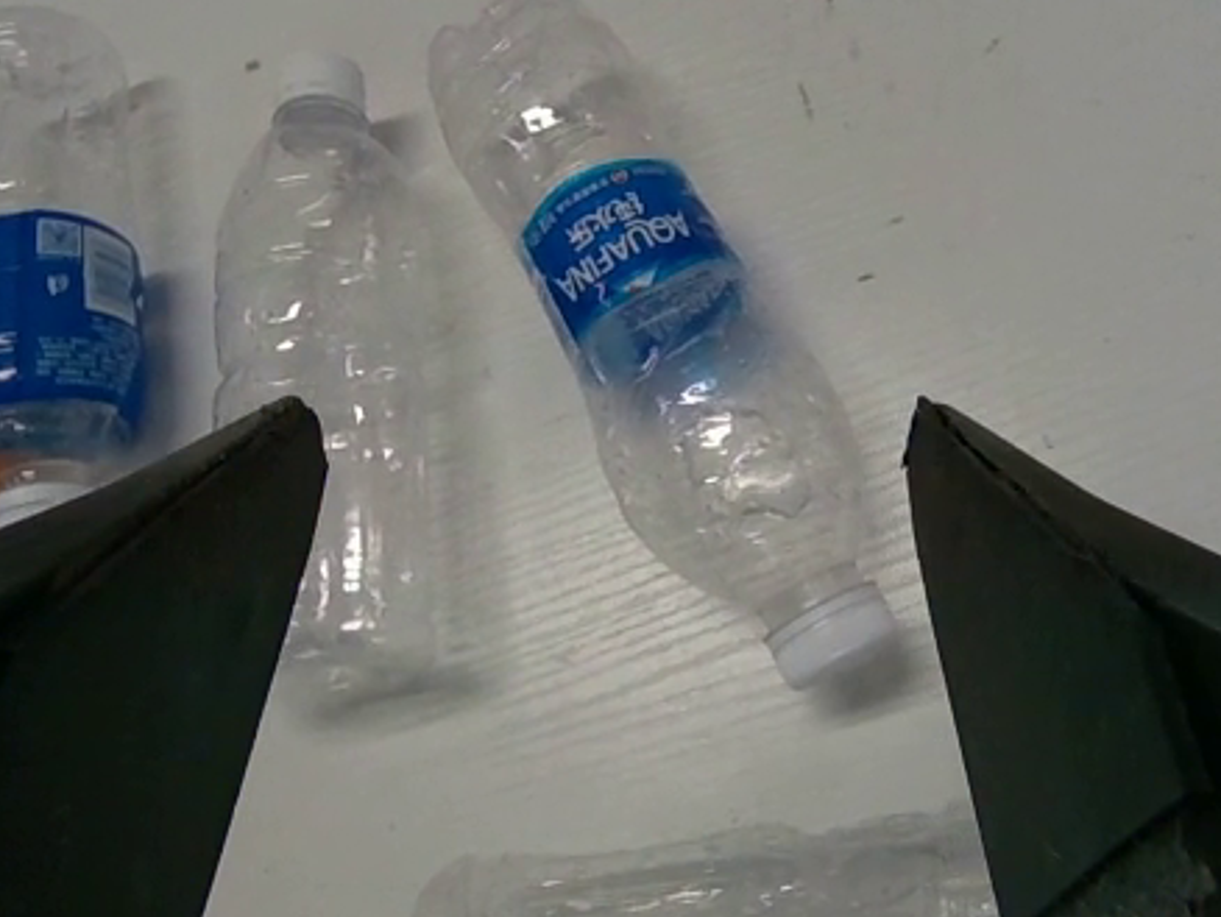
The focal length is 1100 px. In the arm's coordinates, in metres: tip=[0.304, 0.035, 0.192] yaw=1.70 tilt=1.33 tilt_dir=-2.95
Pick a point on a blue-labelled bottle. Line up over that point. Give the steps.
Blue-labelled bottle: at (40, 277)
Going straight down, the gripper lands at: (784, 602)
Error right in the image ≈ -0.237 m
Error up in the image ≈ 0.110 m
Image right, in the arm's axes = (cos(yaw), sin(yaw)) = (cos(1.70), sin(1.70)) = (-0.129, 0.992)
Image up, in the arm's axes = (-sin(yaw), cos(yaw)) = (-0.992, -0.129)
Move = error right * image right + error up * image up = -0.237 * (-0.129, 0.992) + 0.110 * (-0.992, -0.129) = (-0.079, -0.249) m
New position = tip + move = (0.304, 0.035) + (-0.079, -0.249) = (0.225, -0.214) m
Distance to move = sqrt((-0.079)^2 + (-0.249)^2) = 0.261 m
Already lined up (within 0.02 m)? 0.261 >= 0.02, so no
